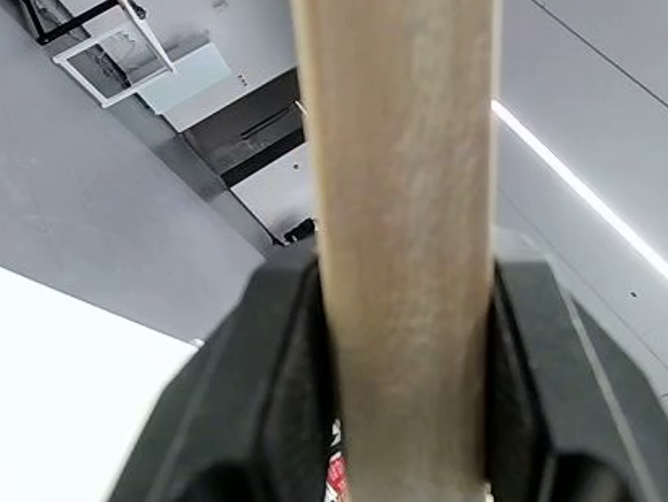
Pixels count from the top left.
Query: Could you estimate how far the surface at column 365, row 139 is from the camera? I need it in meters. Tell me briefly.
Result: The surface at column 365, row 139 appears at a camera distance of 0.060 m.
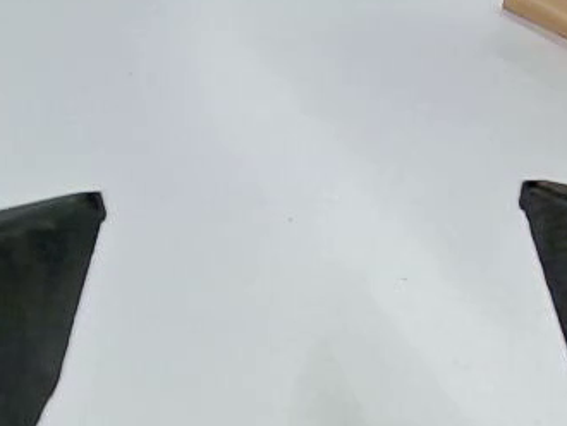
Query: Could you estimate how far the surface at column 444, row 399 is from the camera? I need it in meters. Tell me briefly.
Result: The surface at column 444, row 399 appears at a camera distance of 0.153 m.
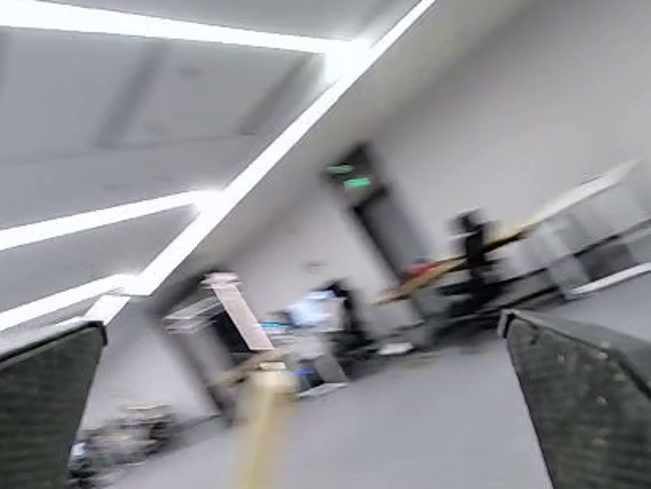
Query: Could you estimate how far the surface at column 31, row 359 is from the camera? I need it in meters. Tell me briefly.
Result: The surface at column 31, row 359 appears at a camera distance of 0.070 m.
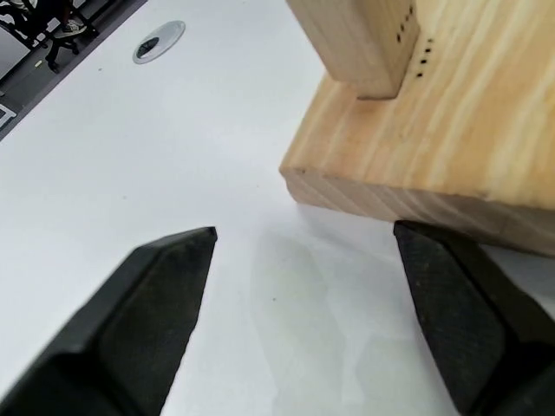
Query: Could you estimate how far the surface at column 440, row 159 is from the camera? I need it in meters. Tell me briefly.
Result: The surface at column 440, row 159 appears at a camera distance of 0.078 m.
